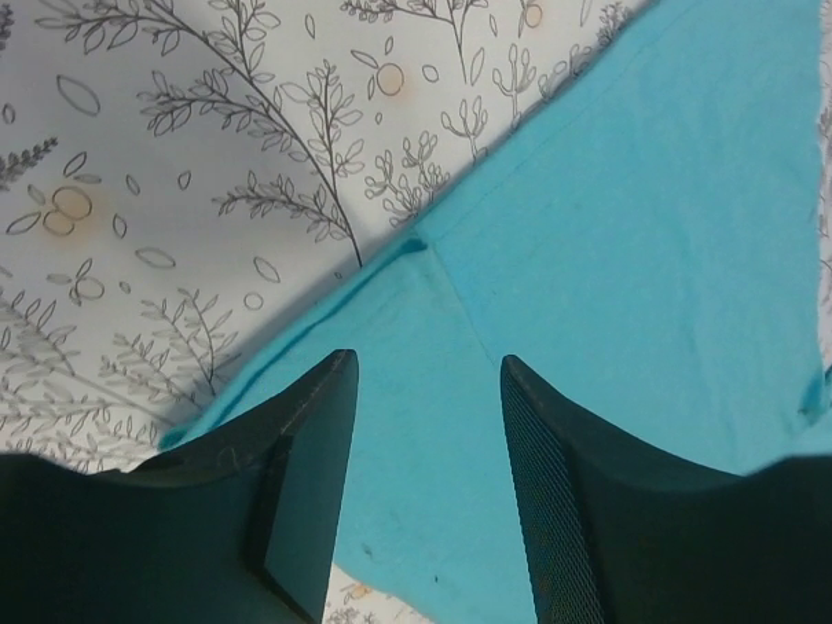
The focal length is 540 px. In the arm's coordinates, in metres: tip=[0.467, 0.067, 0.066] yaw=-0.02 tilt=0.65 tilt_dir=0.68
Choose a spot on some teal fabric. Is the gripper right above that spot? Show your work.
Teal fabric: at (630, 249)
Spot straight below the gripper: (358, 297)
Gap right in the picture ≈ 0.135 m
Gap up in the picture ≈ -0.008 m (measured in the arm's xy plane; from this camera angle, the point appears above the landing spot)
Picture right, in the arm's axes = (cos(yaw), sin(yaw)) = (cos(-0.02), sin(-0.02)) = (1.000, -0.020)
Picture up, in the arm's axes = (-sin(yaw), cos(yaw)) = (0.020, 1.000)
Move = gap right · picture right + gap up · picture up = 0.135 · (1.000, -0.020) + (-0.008) · (0.020, 1.000) = (0.135, -0.011) m
New position = tip + move = (0.467, 0.067) + (0.135, -0.011) = (0.602, 0.056) m
Distance to move = √(0.135² + (-0.011)²) = 0.135 m
Lined up (within 0.02 m)? 0.135 ≥ 0.02, so no
